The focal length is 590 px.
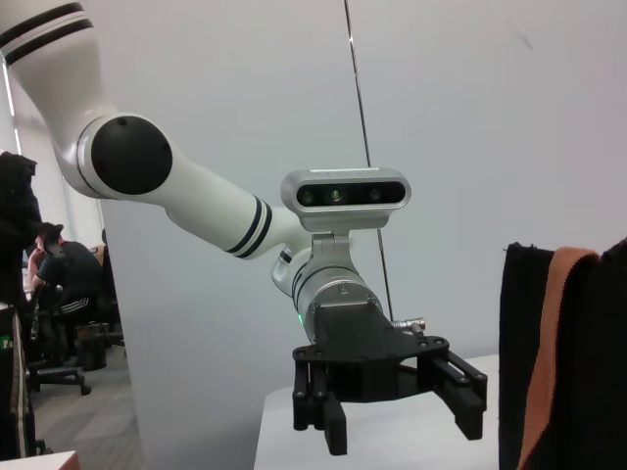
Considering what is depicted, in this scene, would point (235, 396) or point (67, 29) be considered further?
point (235, 396)

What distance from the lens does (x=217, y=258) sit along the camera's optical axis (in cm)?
86.3

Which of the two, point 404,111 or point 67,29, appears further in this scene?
point 404,111

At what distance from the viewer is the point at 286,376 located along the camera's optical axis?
87.7 centimetres

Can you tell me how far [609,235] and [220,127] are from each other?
57.8cm

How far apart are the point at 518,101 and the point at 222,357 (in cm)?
56.4

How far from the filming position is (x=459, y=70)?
0.843 m

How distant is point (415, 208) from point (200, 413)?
1.435 ft

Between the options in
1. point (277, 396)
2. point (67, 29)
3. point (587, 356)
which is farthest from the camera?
point (277, 396)

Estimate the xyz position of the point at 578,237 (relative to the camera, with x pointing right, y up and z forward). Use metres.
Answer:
(0.371, -0.001, 0.861)

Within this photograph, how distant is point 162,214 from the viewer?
33.81 inches

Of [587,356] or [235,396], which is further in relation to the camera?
[235,396]

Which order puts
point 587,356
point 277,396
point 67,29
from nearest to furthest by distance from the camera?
point 587,356
point 67,29
point 277,396

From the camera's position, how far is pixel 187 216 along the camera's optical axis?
0.493 meters

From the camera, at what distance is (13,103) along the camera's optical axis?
13.454ft

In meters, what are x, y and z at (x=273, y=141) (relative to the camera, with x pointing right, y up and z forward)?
(-0.066, 0.135, 0.843)

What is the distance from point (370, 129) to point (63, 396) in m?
3.063

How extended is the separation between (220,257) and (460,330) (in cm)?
36.6

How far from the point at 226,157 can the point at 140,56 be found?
7.13 inches

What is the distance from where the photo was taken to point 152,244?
2.824 ft

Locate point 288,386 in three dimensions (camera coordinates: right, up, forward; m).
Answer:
(-0.047, -0.221, 0.878)

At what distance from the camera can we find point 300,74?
838 mm

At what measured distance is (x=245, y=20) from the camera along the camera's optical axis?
831 mm
